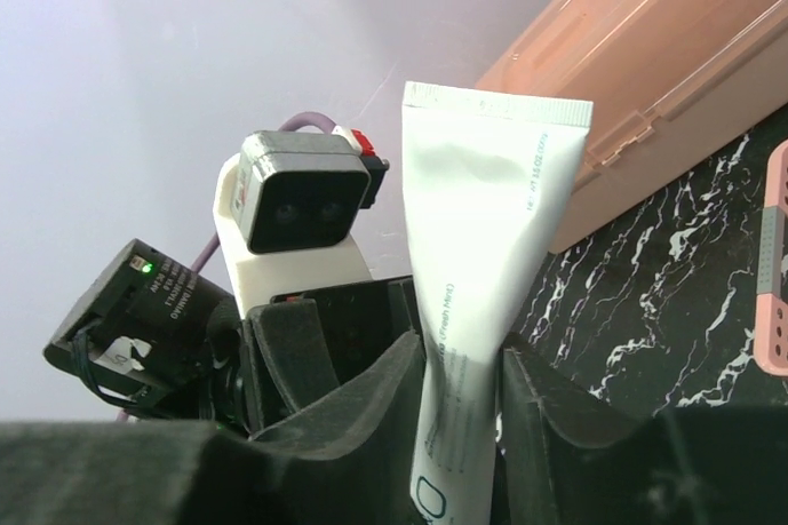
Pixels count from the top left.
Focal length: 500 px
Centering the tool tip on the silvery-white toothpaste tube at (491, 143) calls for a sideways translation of 1.4 cm to the right.
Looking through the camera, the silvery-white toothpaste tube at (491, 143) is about 12.2 cm away.
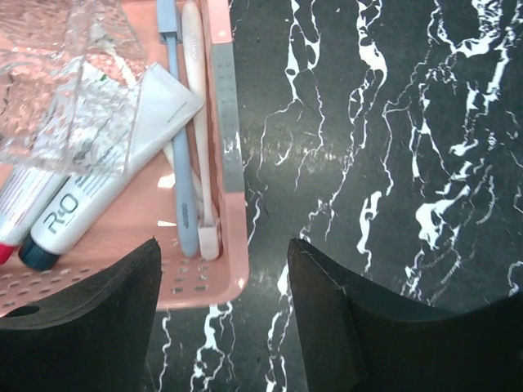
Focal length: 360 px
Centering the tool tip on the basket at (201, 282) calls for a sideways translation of 1.0 cm to the left.
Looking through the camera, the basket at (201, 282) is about 22.5 cm away.
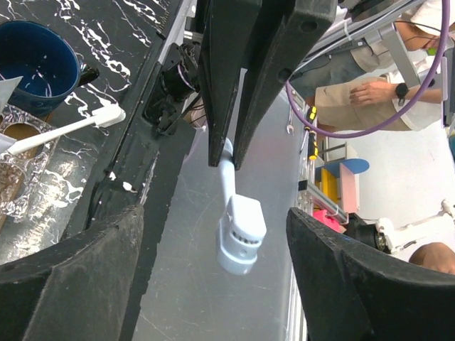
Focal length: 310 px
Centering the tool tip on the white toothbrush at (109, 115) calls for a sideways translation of 10.5 cm to the left.
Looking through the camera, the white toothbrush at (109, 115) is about 30.2 cm away.
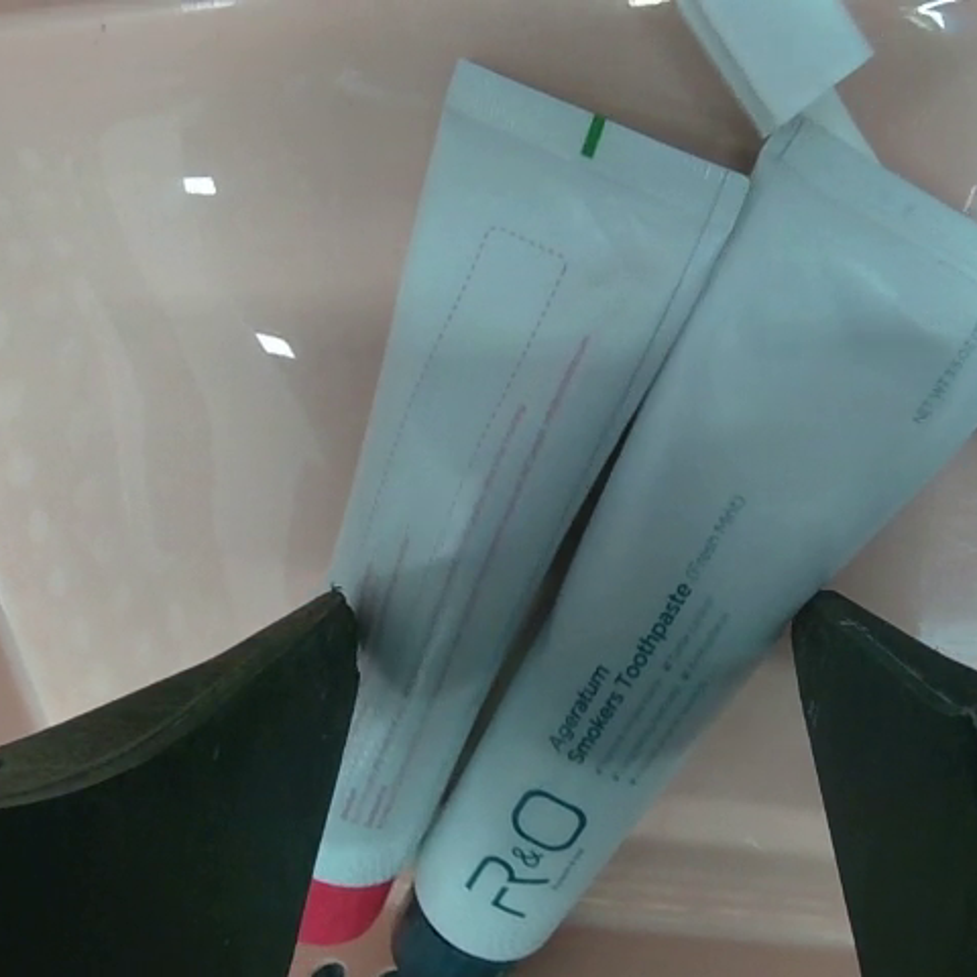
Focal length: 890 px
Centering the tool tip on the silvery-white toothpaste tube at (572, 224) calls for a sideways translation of 0.6 cm to the right.
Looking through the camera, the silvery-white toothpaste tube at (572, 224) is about 12.5 cm away.
